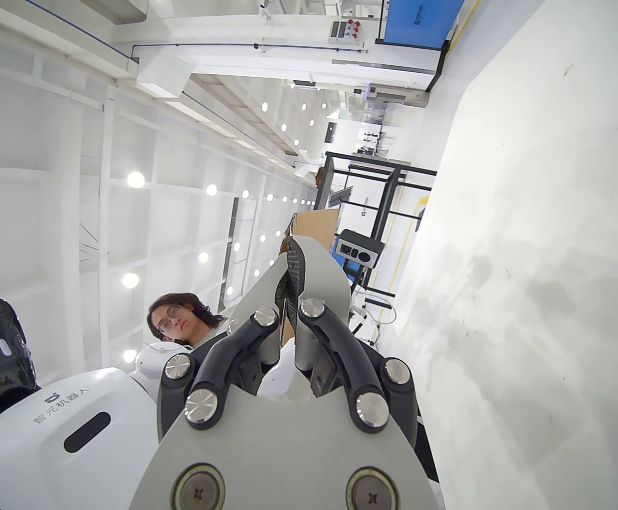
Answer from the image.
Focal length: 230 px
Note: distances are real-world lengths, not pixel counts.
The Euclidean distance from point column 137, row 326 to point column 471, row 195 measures 15 feet.
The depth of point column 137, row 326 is 12 feet.
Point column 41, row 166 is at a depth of 8 feet.
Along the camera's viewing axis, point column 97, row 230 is 10 feet out.
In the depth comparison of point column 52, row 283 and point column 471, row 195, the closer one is point column 471, row 195.
